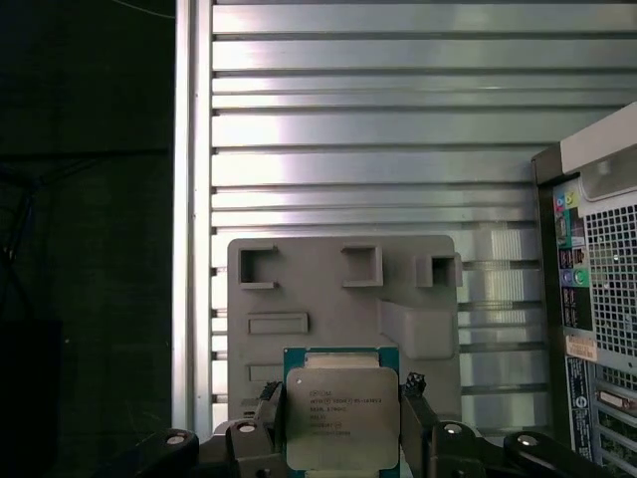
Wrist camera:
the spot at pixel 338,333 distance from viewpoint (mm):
372
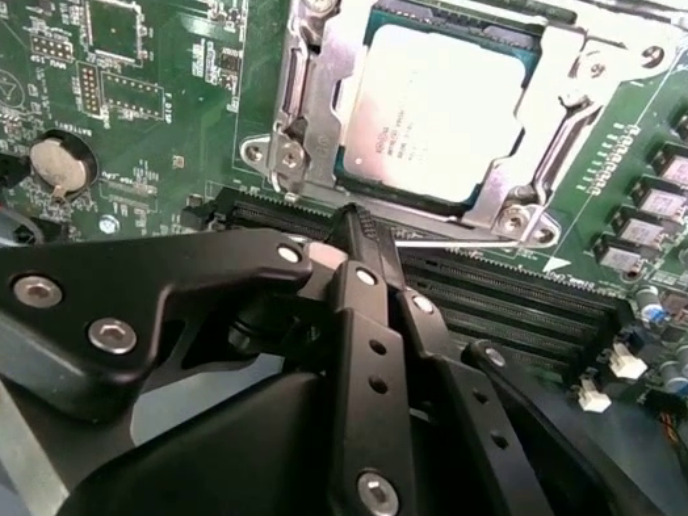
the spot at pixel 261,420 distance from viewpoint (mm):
77
